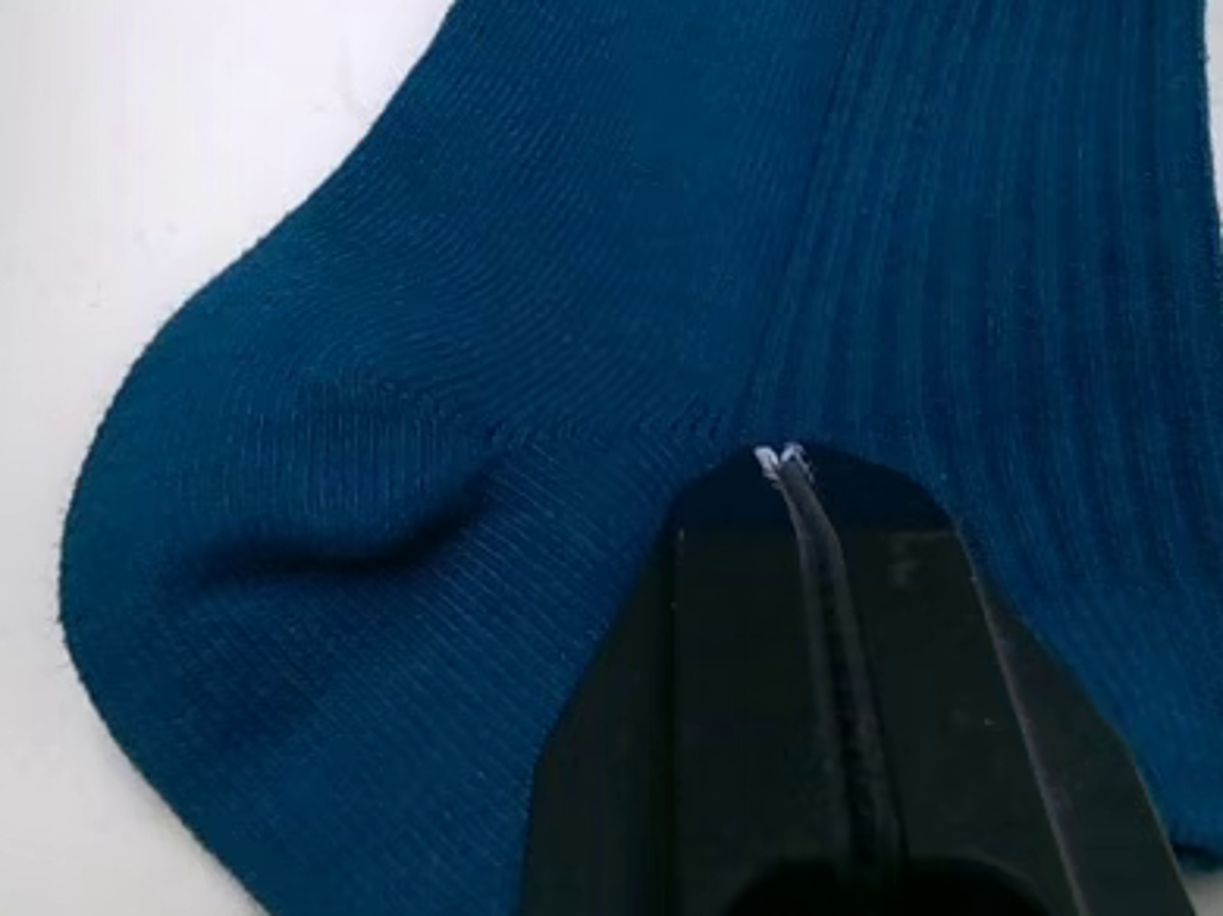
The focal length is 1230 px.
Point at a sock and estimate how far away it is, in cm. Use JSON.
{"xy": [798, 127], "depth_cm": 11.3}
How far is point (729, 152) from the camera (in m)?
0.111
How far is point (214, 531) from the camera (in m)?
0.087
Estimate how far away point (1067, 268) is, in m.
0.106
